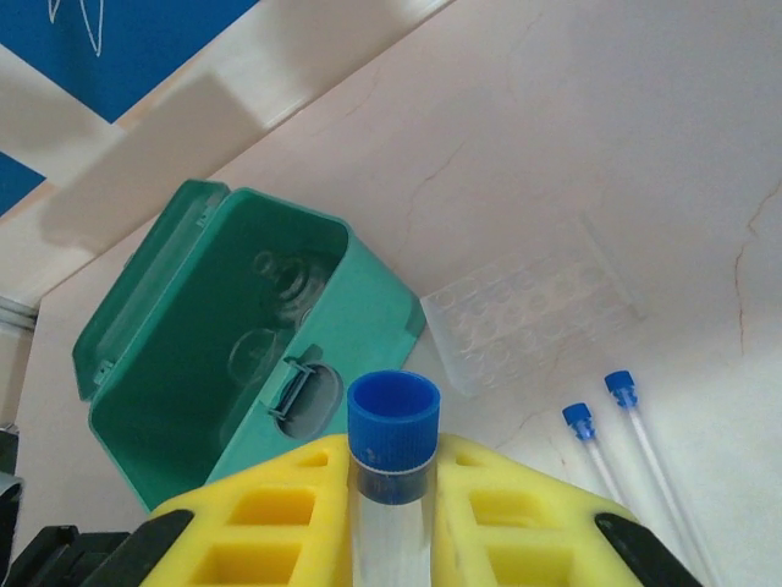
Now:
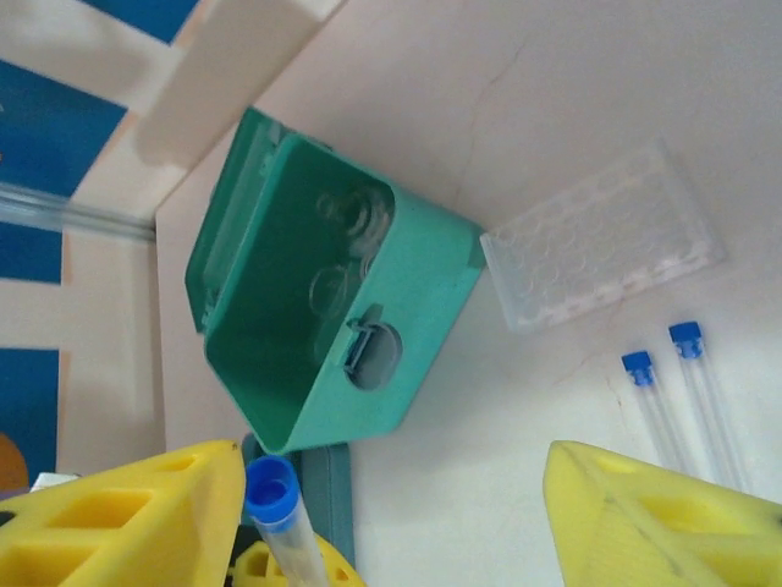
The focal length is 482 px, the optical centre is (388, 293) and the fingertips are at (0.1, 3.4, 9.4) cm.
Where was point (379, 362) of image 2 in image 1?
[313, 411]
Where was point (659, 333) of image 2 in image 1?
[595, 387]
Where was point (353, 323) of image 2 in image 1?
[291, 361]
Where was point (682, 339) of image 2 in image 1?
[618, 387]
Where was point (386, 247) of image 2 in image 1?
[331, 288]
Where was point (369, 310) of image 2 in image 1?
[309, 350]
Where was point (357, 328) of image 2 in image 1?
[295, 365]
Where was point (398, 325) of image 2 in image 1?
[339, 369]
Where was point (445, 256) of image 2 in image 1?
[386, 311]
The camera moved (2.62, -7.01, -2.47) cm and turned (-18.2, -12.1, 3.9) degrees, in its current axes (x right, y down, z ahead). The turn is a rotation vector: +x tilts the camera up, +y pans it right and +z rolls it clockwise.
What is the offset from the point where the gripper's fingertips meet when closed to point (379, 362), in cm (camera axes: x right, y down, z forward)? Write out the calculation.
Same point in image 1: (313, 411)
Lens distortion: small
Corrected for the turn = (313, 411) rotated by (18.2, 12.1, -3.9) degrees = (420, 256)
Disparity in y = 256 - 362 = -106 px
Pixels from centre = 256 - 293 = -37 px
Depth = (focal length * move down - pixels from centre * move ahead) / disparity = (482 * (-7.01) - (-37) * (-2.47)) / (-106) = (-3378.82 - 91.39) / (-106) = -3470.21 / (-106) = 32.7 cm
Right of the camera = (x - centre x) * depth / focal length = (379 - 388) * 32.7 / 482 = -0.6 cm
Down from the camera = (y - centre y) * depth / focal length = (362 - 293) * 32.7 / 482 = 4.7 cm
From the fingertips = (right, down, depth) - fingertips = (-0.6, 4.7, 32.7) - (0.1, 3.4, 9.4) = (-0.7, 1.3, 23.3) cm
Between the fingers? no
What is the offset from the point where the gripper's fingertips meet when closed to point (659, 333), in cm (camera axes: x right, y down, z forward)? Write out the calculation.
Same point in image 1: (595, 387)
Lens distortion: small
Corrected for the turn = (595, 387) rotated by (18.2, 12.1, -3.9) degrees = (730, 214)
Disparity in y = 214 - 333 = -119 px
Pixels from centre = 214 - 293 = -79 px
Depth = (focal length * move down - pixels from centre * move ahead) / disparity = (482 * (-7.01) - (-79) * (-2.47)) / (-119) = (-3378.82 - 195.13) / (-119) = -3573.95 / (-119) = 30.0 cm
Right of the camera ~ 17.0 cm
Down from the camera ~ 2.5 cm
From the fingertips = (right, down, depth) - fingertips = (17.0, 2.5, 30.0) - (0.1, 3.4, 9.4) = (16.9, -0.9, 20.6) cm
Between the fingers? no
